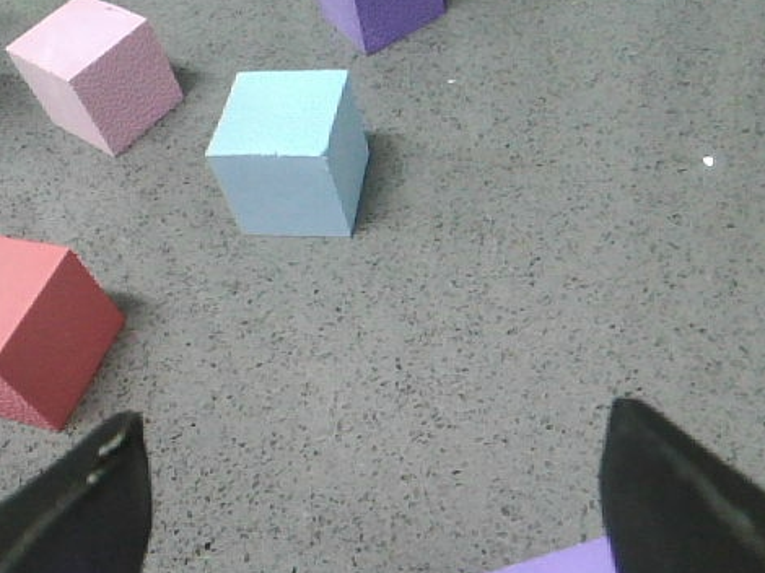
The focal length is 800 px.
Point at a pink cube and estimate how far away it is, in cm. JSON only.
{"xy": [93, 65], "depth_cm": 44.0}
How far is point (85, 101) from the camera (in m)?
0.45
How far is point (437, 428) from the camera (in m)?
0.34
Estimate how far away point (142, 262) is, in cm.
42.3
